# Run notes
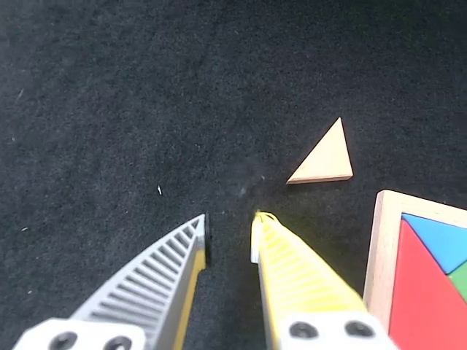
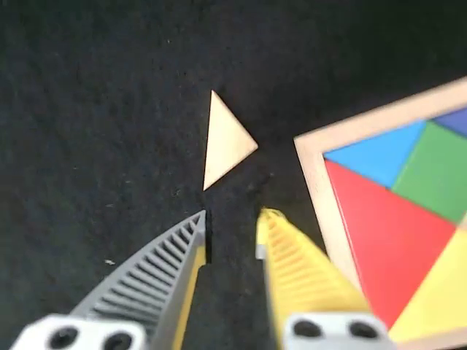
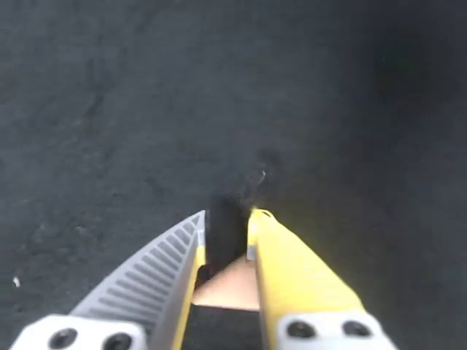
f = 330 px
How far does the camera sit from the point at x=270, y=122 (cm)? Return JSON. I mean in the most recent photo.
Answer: {"estimate_cm": 12.7}
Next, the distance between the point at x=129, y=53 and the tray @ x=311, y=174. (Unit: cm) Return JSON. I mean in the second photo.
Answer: {"estimate_cm": 10.6}
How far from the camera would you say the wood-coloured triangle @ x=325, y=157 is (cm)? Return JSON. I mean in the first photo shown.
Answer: {"estimate_cm": 17.6}
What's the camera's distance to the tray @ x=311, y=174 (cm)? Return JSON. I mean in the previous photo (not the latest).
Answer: {"estimate_cm": 15.8}
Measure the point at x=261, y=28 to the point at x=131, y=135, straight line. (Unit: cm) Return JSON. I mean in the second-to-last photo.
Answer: {"estimate_cm": 8.2}
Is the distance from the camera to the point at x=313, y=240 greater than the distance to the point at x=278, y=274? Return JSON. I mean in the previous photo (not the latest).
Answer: {"estimate": true}
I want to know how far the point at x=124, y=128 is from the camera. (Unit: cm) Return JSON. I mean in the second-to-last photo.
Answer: {"estimate_cm": 16.9}
